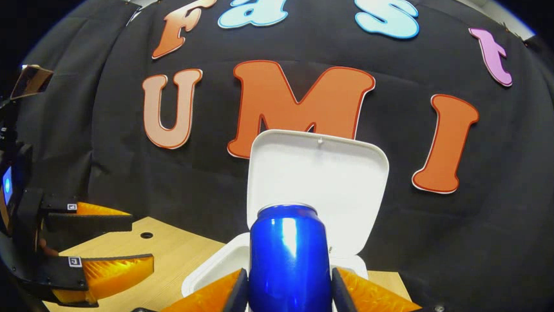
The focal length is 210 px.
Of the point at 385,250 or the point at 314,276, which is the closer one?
the point at 314,276

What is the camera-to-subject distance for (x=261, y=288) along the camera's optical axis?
103 mm

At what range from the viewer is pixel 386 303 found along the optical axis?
0.229ft

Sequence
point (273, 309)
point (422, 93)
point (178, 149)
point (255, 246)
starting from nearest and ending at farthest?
point (273, 309), point (255, 246), point (422, 93), point (178, 149)

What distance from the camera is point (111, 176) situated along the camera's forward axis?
724 mm

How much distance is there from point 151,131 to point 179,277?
56.3cm

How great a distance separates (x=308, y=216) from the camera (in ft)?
0.451

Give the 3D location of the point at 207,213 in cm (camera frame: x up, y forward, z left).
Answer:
(-22.2, 66.8, 24.9)

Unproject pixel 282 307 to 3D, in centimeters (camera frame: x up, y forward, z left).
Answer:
(-9.8, 8.8, -0.2)

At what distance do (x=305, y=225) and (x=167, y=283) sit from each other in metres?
0.508

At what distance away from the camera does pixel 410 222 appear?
47.1 centimetres

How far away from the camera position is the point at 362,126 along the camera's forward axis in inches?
18.14

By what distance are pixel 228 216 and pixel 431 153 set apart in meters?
0.645

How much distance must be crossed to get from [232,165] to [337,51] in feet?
1.481

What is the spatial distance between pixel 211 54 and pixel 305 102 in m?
0.331

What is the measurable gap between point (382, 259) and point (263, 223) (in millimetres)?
610

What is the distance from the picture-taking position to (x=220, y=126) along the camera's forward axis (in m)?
0.564

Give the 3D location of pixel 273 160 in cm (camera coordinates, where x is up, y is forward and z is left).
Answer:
(-0.8, 30.7, 0.5)

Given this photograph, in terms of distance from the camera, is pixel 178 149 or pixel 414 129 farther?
pixel 178 149

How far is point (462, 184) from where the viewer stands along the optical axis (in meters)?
0.396

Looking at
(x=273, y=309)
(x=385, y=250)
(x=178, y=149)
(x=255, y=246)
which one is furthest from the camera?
(x=178, y=149)

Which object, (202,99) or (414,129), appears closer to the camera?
(414,129)

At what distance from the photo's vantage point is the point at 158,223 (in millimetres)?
718
